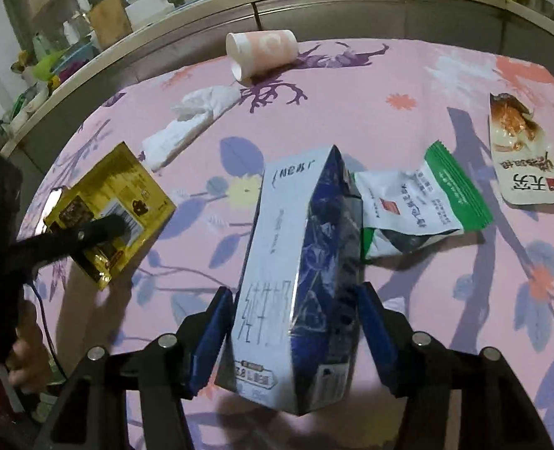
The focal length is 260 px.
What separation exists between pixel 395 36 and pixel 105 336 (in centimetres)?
81.8

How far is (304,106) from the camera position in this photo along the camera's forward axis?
0.720 ft

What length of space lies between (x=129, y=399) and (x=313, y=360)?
0.14 metres

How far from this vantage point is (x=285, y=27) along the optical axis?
49.5 centimetres

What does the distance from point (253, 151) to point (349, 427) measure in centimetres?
19.9

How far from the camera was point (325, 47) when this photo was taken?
0.31 metres

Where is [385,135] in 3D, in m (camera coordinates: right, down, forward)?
(0.082, -0.069, 0.174)

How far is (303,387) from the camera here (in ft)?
0.23

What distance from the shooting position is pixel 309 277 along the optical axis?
0.274 ft

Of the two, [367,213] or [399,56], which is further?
[399,56]

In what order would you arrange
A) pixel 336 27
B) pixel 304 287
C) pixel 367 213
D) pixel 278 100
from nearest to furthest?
pixel 304 287, pixel 367 213, pixel 278 100, pixel 336 27

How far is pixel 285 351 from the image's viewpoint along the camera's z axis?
0.07m

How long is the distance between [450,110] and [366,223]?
156mm

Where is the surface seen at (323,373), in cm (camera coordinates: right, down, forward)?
(1.5, 5.1, 7.6)

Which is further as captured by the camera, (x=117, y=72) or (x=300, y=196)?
(x=117, y=72)

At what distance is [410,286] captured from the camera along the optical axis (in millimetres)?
116

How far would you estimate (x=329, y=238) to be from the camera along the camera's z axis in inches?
3.58

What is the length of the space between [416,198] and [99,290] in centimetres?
25.0

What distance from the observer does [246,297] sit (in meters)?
0.09

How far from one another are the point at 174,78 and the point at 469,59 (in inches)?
20.04

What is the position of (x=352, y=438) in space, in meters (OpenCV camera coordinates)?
(0.034, 0.103, 0.087)

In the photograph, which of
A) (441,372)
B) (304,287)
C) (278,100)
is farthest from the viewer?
(278,100)

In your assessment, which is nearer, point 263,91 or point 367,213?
point 367,213
